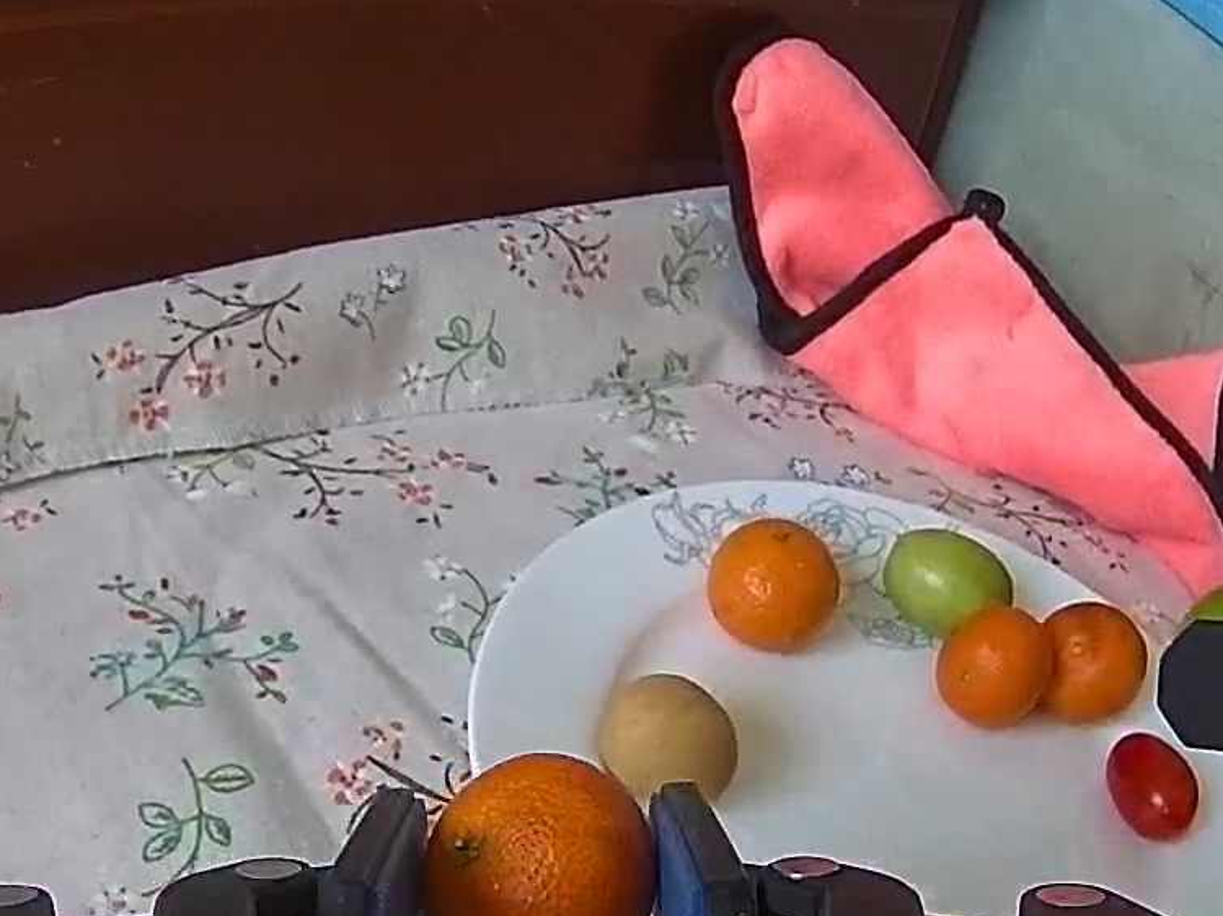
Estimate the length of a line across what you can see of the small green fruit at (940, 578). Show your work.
Physical span ≈ 3.0 cm
Edge pixels: (891, 602), (994, 553)
Span in pixels = √((994 - 891)² + (602 - 553)²) = 114 px
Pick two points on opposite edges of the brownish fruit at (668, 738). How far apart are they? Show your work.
Physical span ≈ 2.9 cm
Edge pixels: (596, 738), (737, 738)
Span in pixels = 737 - 596 = 141 px
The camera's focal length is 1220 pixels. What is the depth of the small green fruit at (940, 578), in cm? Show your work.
Depth = focal length × physical span / span in pixels = 1220 × 3.0 / 114 = 32.1 cm
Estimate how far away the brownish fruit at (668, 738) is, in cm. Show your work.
Depth = focal length × physical span / span in pixels = 1220 × 2.9 / 141 = 25.1 cm
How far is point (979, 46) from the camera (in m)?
0.47
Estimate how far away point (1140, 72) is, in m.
0.40
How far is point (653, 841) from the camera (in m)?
0.14
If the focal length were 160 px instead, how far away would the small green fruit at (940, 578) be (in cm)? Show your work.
Depth = focal length × physical span / span in pixels = 160 × 3.0 / 114 = 4.2 cm
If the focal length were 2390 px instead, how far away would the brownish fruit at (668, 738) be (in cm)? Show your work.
Depth = focal length × physical span / span in pixels = 2390 × 2.9 / 141 = 49.2 cm
